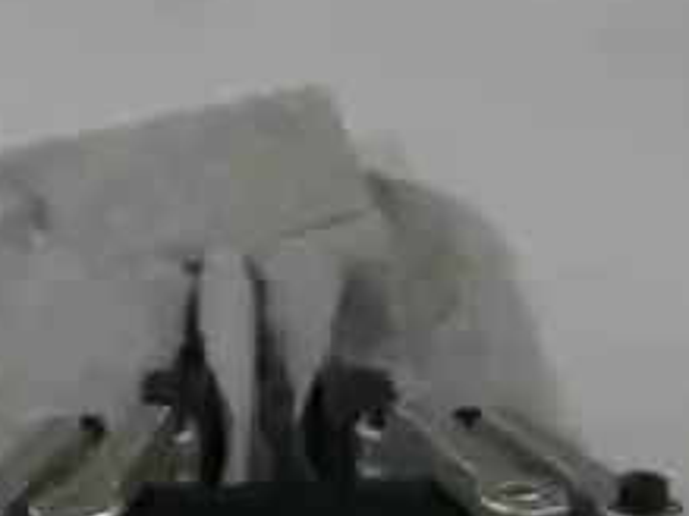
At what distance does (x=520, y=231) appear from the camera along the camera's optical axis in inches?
11.79

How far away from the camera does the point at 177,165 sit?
285 mm

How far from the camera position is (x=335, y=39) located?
1.270 ft

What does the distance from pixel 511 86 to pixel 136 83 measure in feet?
0.43

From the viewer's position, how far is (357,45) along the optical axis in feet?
1.26

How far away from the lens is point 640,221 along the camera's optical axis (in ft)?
1.00

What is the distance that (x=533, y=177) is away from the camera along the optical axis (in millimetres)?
320

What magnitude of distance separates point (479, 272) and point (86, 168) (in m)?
0.11

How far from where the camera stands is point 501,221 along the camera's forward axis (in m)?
0.30

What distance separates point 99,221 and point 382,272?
3.01 inches

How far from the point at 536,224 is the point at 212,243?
0.10 metres

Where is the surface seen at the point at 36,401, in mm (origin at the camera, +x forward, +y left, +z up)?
(226, 68, -31)

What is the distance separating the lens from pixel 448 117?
347 mm

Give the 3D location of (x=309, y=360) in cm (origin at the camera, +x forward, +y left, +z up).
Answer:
(23.4, 0.8, -2.2)

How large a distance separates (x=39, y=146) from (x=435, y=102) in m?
0.13

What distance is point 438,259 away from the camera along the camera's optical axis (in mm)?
273

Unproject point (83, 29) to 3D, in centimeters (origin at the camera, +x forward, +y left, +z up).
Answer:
(38.0, 9.9, 8.6)
